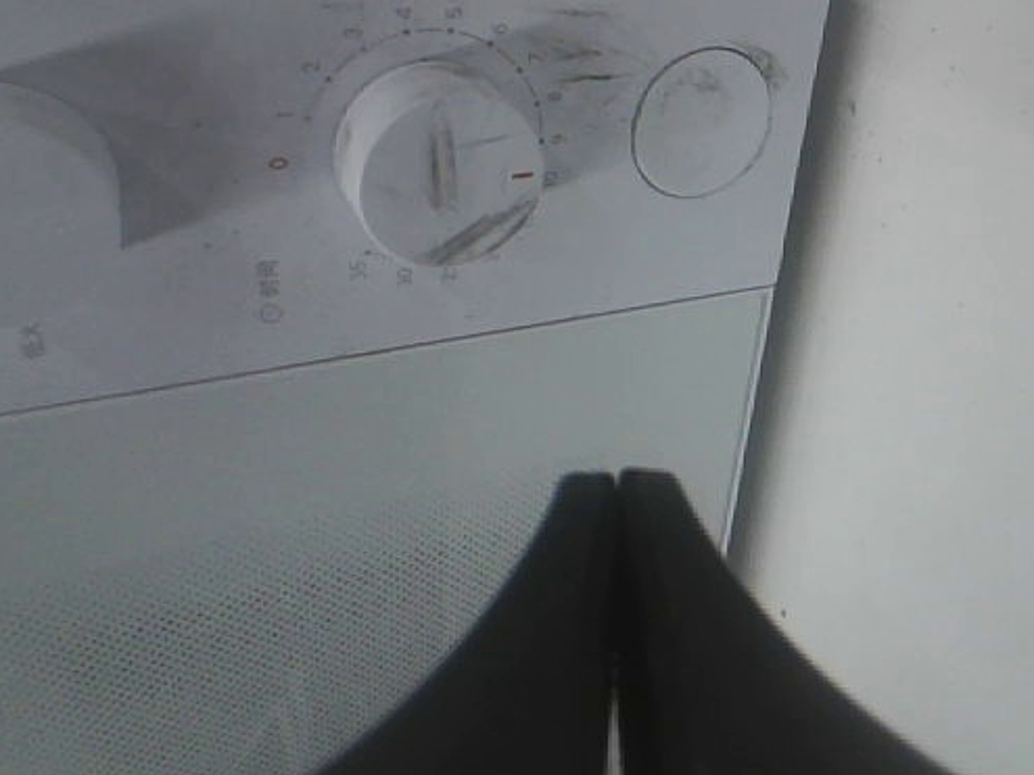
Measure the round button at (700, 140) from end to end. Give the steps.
Real span ≈ 3.5 cm
Edge pixels: (700, 49), (700, 197)
Apparent span = 197 - 49 = 148 px
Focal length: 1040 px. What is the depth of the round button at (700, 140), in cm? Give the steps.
Distance = focal length · real span / apparent span = 1040 · 3.5 / 148 = 24.6 cm
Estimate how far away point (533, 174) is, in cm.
20.1
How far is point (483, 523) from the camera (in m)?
0.262
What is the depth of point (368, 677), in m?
0.269
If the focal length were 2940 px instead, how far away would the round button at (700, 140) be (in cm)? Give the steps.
Distance = focal length · real span / apparent span = 2940 · 3.5 / 148 = 69.5 cm
